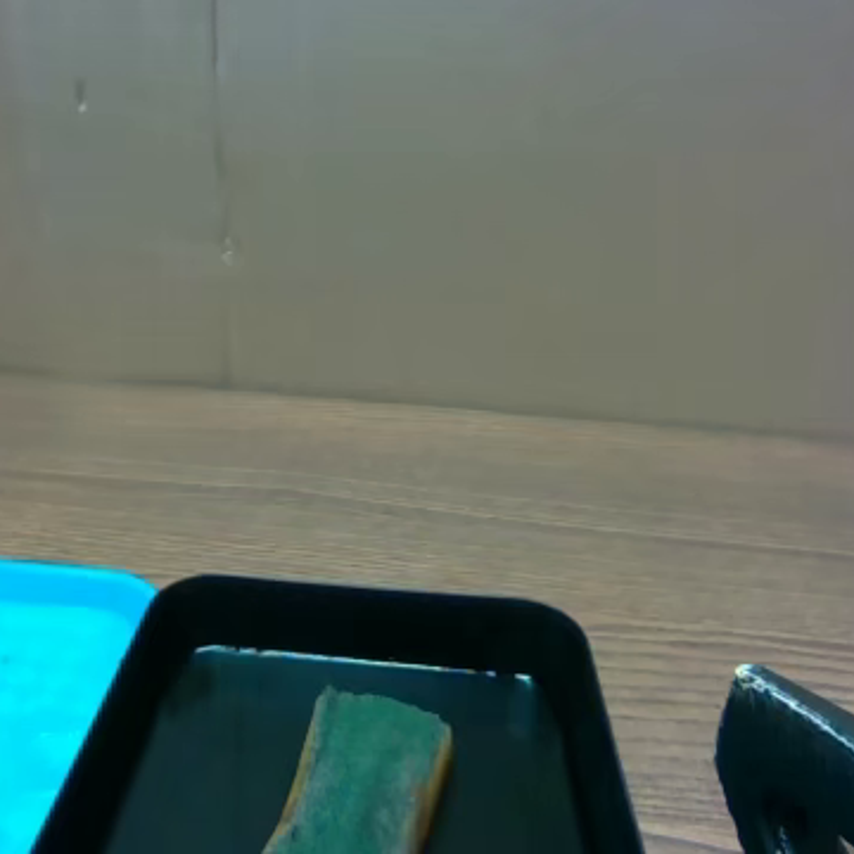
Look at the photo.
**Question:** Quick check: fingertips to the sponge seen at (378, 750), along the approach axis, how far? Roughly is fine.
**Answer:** 13 cm.

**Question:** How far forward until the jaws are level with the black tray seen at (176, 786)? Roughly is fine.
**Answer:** 14 cm.

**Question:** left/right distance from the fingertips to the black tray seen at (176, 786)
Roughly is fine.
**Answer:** Left by 7 cm.

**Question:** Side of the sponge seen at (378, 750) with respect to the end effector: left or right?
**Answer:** Right.

